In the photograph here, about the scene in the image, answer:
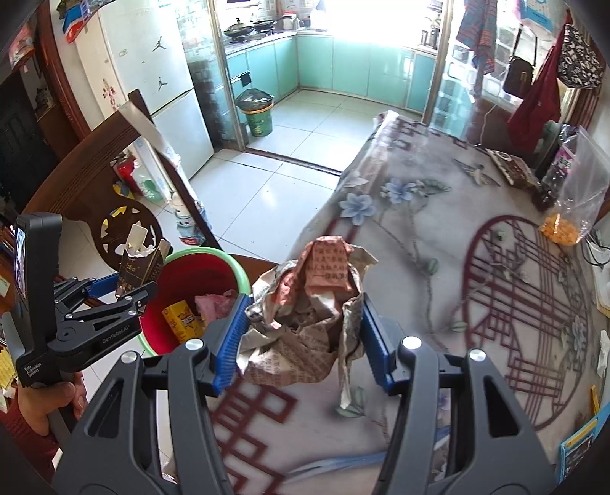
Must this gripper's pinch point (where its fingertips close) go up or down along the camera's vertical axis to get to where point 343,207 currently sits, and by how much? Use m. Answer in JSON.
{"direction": "up", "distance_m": 0.086}

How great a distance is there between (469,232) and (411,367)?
0.370 m

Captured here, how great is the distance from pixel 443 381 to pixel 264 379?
0.242ft

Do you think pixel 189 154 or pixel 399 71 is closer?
pixel 189 154

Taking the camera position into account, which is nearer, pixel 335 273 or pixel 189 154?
pixel 335 273

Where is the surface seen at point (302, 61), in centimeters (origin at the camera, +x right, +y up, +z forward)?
(-1.9, 202.4, 212.3)

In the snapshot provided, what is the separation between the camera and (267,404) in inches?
8.41

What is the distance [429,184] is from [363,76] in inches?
90.51

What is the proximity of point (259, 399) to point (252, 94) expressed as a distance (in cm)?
202.4

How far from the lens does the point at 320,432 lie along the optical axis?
0.193m

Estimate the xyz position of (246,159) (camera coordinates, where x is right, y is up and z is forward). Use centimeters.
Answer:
(-43.2, 59.3, 165.3)

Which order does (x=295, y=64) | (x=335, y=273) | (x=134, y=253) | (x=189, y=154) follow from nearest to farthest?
(x=335, y=273), (x=134, y=253), (x=189, y=154), (x=295, y=64)

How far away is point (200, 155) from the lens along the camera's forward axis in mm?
1577

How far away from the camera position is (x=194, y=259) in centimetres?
44.6

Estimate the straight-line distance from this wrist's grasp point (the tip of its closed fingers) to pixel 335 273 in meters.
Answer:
0.039

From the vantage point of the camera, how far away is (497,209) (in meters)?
0.355

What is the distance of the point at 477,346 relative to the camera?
0.227 meters

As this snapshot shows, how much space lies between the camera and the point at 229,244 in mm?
1237

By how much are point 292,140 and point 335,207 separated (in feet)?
5.211

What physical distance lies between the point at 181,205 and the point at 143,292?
0.458 meters

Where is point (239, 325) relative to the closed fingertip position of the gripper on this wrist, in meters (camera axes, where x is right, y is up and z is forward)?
(-0.029, -0.002, -0.033)

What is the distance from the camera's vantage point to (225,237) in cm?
126.7

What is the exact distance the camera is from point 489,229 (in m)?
0.330

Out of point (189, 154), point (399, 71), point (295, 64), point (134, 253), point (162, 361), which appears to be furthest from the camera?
point (295, 64)

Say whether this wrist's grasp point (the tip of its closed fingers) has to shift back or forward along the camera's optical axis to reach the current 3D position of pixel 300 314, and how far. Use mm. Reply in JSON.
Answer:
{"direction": "back", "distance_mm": 32}

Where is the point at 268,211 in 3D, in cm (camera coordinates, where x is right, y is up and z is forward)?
(-20.5, 15.9, 135.1)

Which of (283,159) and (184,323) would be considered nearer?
(184,323)
